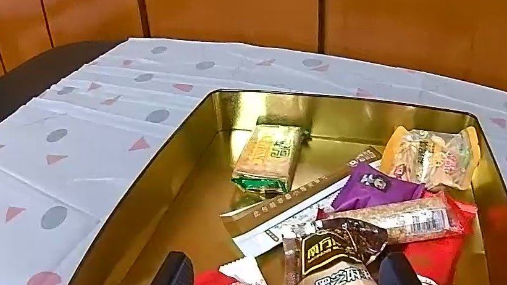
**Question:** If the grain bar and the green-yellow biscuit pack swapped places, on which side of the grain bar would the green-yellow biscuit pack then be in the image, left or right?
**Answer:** Right

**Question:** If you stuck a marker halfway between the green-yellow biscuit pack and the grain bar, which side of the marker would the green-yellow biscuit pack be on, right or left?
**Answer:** Left

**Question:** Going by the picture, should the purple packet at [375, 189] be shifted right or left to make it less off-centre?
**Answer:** Left

